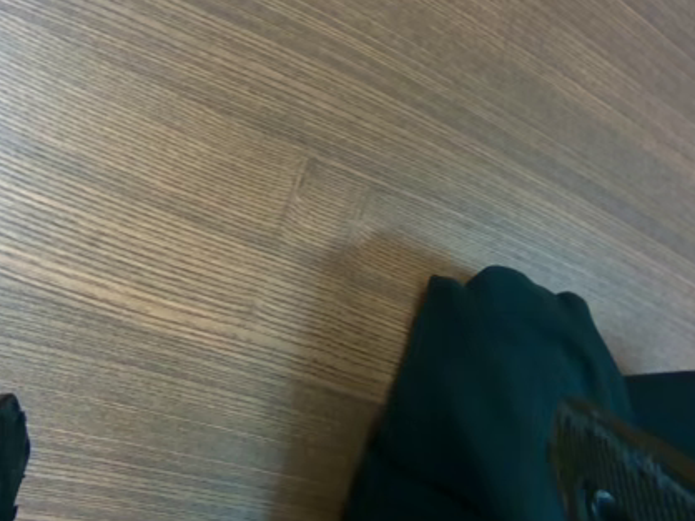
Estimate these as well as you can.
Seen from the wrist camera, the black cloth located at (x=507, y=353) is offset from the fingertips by 10.0cm to the right.
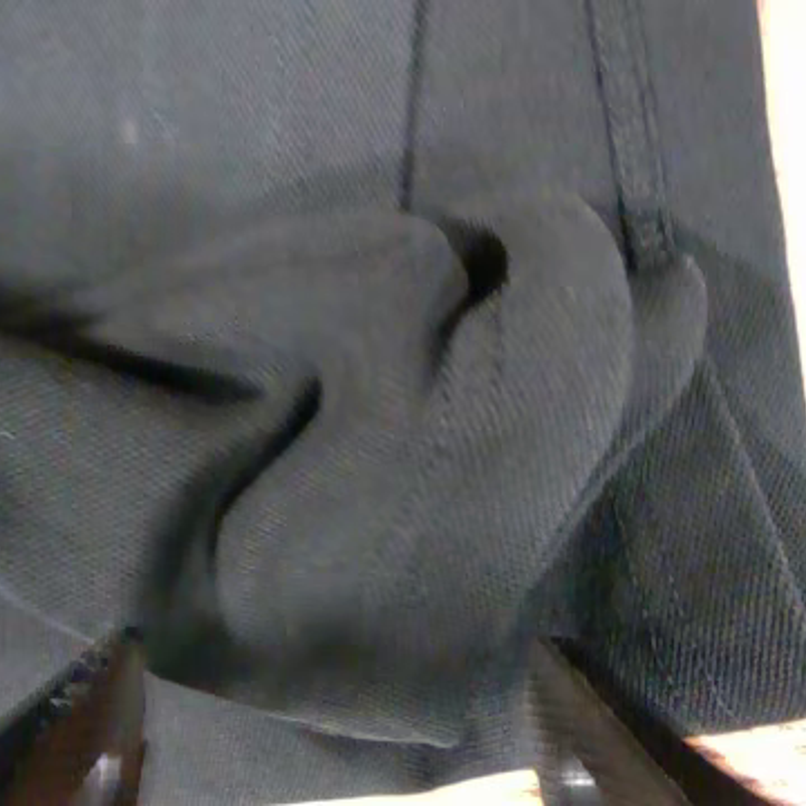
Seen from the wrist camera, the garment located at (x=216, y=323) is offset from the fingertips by 2.1cm to the left.
